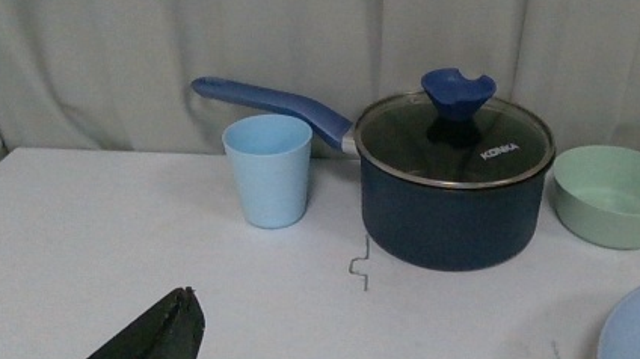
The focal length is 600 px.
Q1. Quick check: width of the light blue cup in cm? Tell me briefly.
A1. I'd put it at 6.5 cm.

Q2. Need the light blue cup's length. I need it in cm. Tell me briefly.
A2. It comes to about 10.3 cm.

